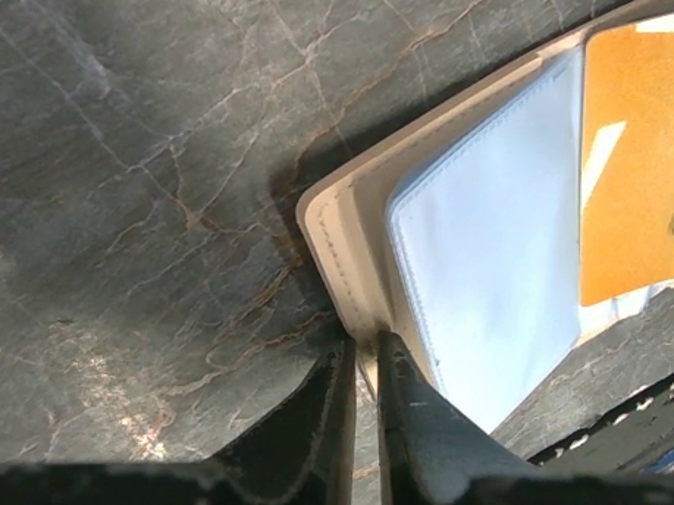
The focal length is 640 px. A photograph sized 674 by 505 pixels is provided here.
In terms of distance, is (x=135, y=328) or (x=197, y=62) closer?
(x=197, y=62)

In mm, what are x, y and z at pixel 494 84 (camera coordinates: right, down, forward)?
(31, -33, 125)

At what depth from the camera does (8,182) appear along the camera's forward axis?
0.099m

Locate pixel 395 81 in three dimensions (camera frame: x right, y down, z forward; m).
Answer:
(0.011, -0.032, 0.118)

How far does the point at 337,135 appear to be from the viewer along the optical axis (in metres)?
0.119

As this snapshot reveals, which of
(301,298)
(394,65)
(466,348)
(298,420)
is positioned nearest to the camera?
(298,420)

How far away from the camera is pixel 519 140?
0.434 feet

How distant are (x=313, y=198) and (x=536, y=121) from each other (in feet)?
0.167

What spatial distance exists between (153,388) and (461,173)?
0.077 metres

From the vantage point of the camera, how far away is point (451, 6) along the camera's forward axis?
114 mm

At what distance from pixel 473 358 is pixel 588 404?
89 mm

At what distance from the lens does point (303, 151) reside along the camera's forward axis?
0.118 metres

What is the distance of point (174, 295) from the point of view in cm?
12.3

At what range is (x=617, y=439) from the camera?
0.828 ft

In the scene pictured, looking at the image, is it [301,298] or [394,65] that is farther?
[301,298]

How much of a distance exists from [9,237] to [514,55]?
9.8 centimetres

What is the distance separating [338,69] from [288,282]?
4.5cm

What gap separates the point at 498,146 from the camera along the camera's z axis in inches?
5.11

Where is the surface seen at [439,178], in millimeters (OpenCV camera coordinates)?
(20, -15, 125)

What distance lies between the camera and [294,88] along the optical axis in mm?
110

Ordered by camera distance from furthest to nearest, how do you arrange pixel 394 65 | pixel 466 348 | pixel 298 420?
pixel 466 348 → pixel 394 65 → pixel 298 420

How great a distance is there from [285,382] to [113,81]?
0.079 metres

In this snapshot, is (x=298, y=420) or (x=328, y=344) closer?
(x=298, y=420)
